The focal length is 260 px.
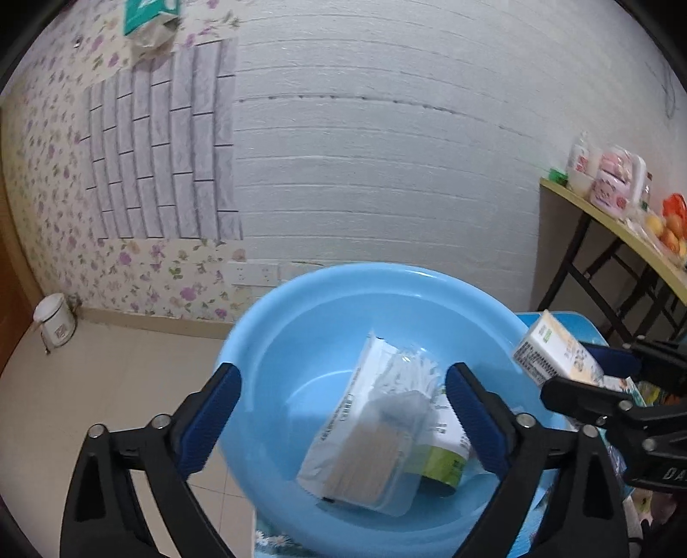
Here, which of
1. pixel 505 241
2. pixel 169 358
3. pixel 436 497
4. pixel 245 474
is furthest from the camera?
pixel 169 358

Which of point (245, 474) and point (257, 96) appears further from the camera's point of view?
point (257, 96)

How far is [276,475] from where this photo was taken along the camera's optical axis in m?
0.121

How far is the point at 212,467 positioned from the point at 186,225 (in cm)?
78.8

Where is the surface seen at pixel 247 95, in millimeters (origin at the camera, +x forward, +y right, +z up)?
(488, -234, 481)

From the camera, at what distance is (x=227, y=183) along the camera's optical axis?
63.1cm

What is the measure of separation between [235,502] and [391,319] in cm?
79.5

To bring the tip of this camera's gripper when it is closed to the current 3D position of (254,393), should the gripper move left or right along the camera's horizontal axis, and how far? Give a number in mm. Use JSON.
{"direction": "left", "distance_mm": 60}

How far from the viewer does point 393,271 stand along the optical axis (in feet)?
0.874

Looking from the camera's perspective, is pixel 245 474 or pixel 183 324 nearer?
pixel 245 474

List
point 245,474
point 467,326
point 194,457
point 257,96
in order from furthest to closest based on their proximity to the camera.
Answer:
point 257,96 > point 467,326 > point 245,474 > point 194,457

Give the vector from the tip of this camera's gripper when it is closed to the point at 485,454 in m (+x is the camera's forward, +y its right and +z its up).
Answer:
(-0.063, 0.049, -0.021)

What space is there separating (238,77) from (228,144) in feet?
0.613

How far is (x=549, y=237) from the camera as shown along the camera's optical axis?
2.364 ft

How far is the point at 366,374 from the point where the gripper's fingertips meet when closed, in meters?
0.113

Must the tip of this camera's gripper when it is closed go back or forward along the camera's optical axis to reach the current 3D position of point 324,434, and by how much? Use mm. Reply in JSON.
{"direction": "forward", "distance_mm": 57}

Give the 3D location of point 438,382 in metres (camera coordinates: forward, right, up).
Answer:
(0.232, 0.092, -0.088)

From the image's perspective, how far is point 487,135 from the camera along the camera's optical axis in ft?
1.782

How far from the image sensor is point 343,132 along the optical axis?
0.563m

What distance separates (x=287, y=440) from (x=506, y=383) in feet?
0.640

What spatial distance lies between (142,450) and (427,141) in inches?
28.66

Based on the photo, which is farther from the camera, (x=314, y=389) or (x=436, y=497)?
(x=314, y=389)

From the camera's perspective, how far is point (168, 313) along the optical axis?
924 mm

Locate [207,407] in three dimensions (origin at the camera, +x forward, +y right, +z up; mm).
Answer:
(76, -47, -40)

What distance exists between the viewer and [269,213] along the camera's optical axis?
2.268 ft

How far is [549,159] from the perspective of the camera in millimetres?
554
